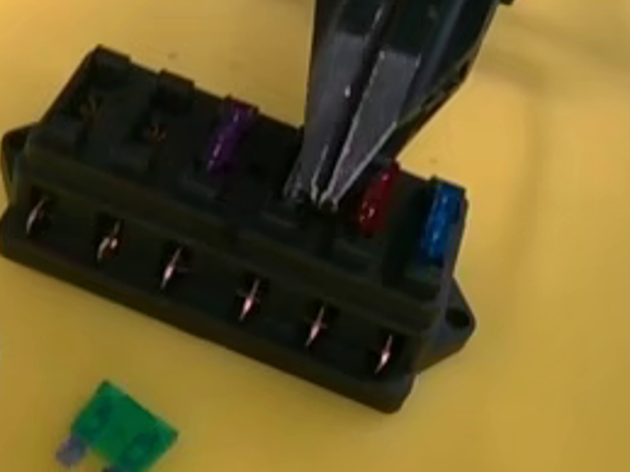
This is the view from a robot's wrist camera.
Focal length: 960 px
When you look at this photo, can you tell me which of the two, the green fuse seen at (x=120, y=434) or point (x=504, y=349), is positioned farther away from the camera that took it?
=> point (x=504, y=349)
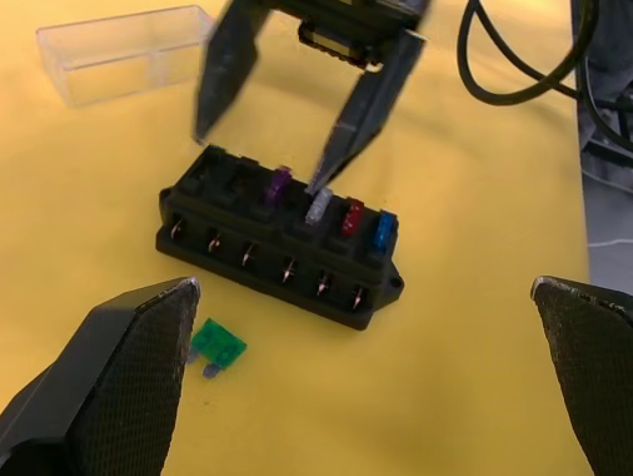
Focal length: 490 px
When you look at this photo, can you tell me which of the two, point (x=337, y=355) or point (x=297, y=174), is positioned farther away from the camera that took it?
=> point (x=297, y=174)
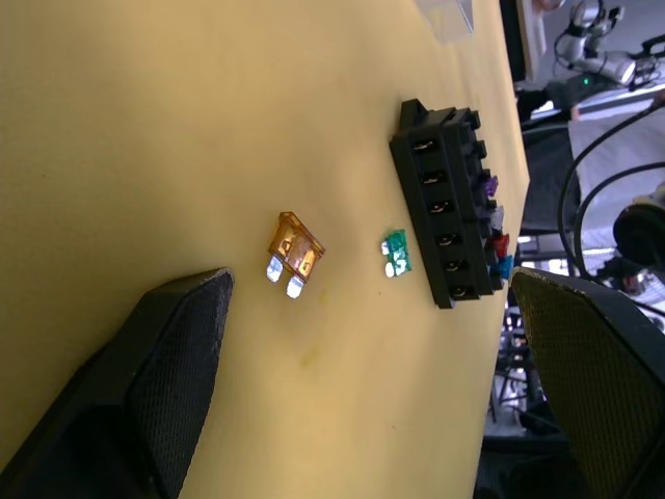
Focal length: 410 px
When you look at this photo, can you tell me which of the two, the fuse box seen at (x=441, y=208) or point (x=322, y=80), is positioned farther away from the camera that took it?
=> fuse box seen at (x=441, y=208)
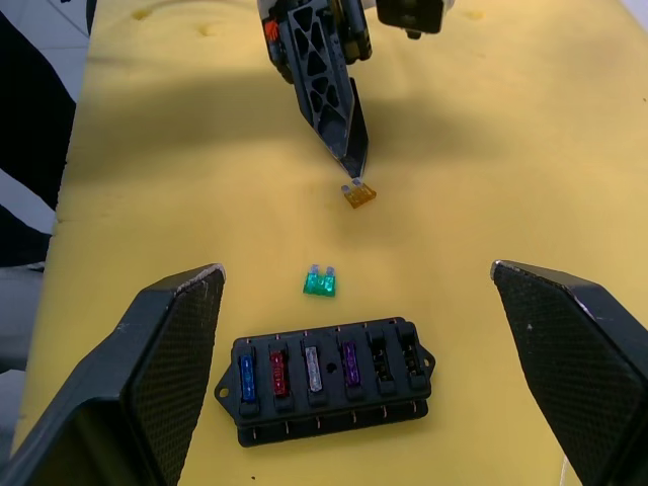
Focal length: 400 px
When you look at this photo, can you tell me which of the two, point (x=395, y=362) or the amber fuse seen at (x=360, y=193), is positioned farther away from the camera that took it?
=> amber fuse seen at (x=360, y=193)
